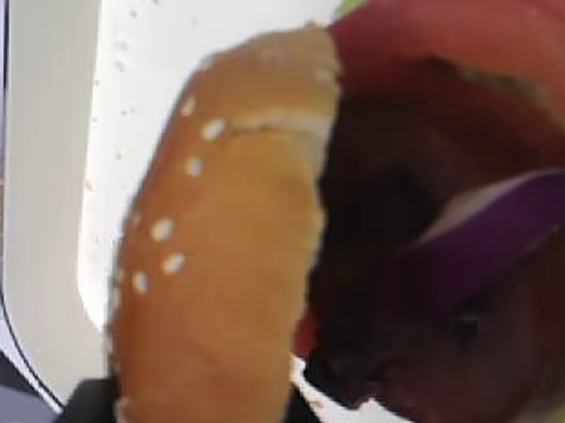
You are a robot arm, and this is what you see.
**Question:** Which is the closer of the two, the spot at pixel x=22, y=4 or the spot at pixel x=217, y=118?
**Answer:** spot at pixel x=217, y=118

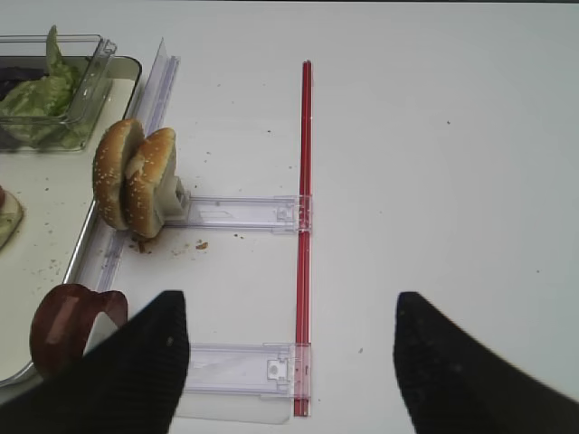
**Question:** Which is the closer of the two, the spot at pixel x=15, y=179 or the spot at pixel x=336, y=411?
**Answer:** spot at pixel x=336, y=411

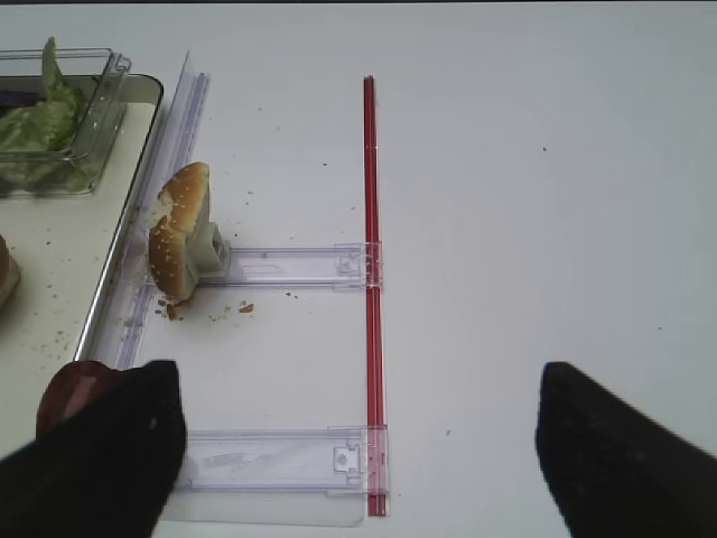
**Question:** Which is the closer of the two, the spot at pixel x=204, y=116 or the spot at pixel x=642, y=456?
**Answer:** spot at pixel x=642, y=456

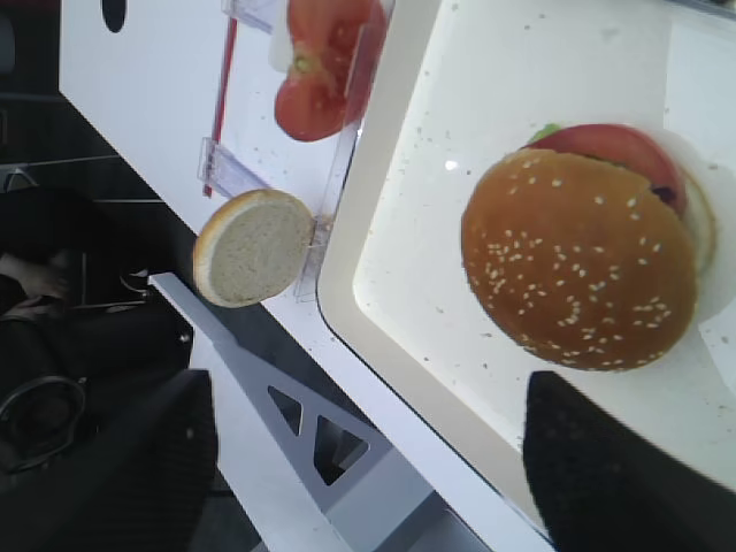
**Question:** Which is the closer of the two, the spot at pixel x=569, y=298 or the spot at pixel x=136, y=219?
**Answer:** spot at pixel x=569, y=298

